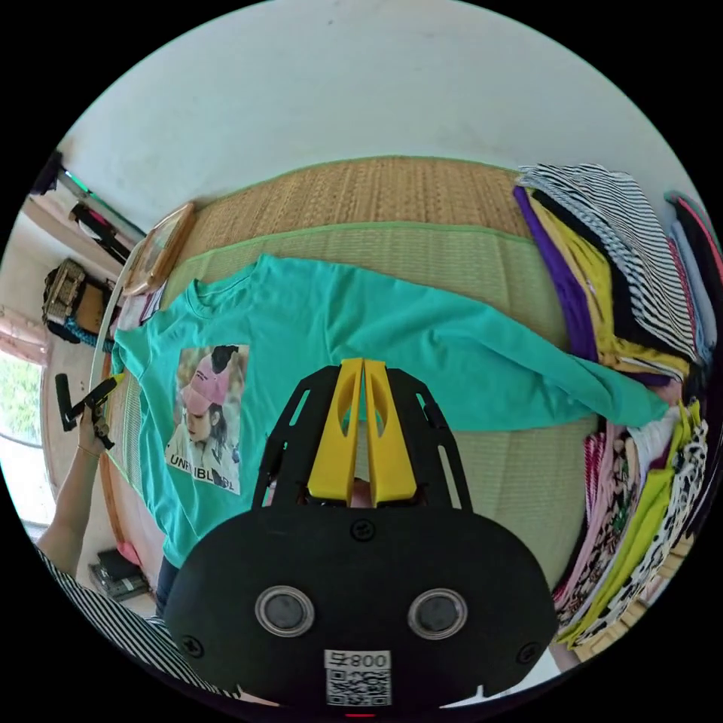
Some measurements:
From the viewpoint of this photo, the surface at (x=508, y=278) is 28.9 cm away.
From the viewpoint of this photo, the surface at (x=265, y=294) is 37.0 cm away.
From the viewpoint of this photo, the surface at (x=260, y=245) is 41.0 cm away.
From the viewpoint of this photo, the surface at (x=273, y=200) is 44.3 cm away.
